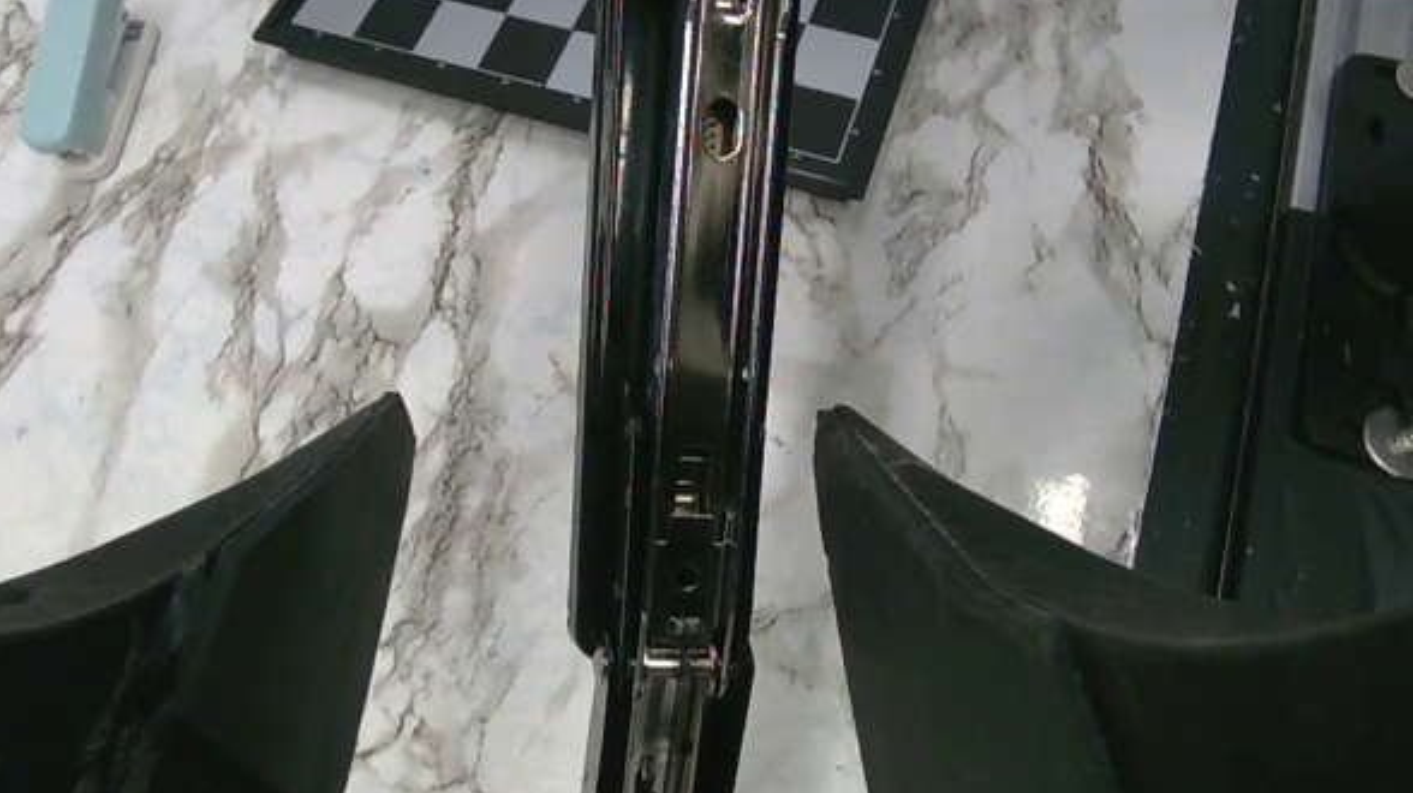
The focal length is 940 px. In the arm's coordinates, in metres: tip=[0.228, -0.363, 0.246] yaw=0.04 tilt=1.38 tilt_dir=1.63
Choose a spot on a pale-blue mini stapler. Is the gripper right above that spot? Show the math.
Pale-blue mini stapler: at (97, 49)
Where the gripper would land: (615, 445)
Error right in the image ≈ -0.287 m
Error up in the image ≈ 0.281 m
Image right, in the arm's axes = (cos(yaw), sin(yaw)) = (cos(0.04), sin(0.04)) = (0.999, 0.040)
Image up, in the arm's axes = (-sin(yaw), cos(yaw)) = (-0.040, 0.999)
Move = error right × image right + error up × image up = -0.287 × (0.999, 0.040) + 0.281 × (-0.040, 0.999) = (-0.298, 0.269) m
New position = tip + move = (0.228, -0.363) + (-0.298, 0.269) = (-0.070, -0.094) m
Distance to move = √((-0.298)² + 0.269²) = 0.401 m
Lined up (within 0.02 m)? 0.401 ≥ 0.02, so no
